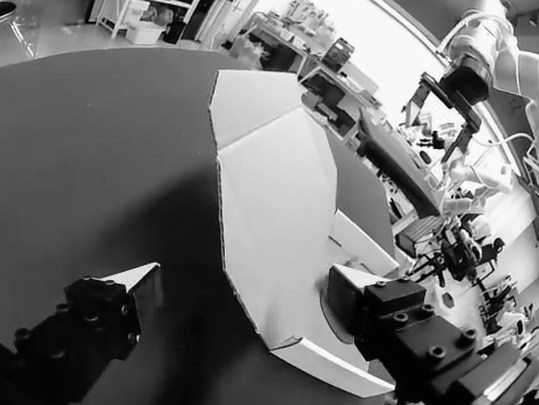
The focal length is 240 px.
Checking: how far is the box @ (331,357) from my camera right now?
Somewhere near 16 centimeters.
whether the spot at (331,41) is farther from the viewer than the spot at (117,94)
yes
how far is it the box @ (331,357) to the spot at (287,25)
approx 517 centimeters
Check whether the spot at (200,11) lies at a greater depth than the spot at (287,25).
no
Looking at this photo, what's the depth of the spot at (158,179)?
It's 22 centimeters away.
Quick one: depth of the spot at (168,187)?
22 centimeters, roughly.
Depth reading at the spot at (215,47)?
Looks like 343 centimeters.
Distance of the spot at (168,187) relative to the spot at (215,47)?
Around 420 centimeters, point to point.
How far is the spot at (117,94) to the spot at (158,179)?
Close to 16 centimeters.
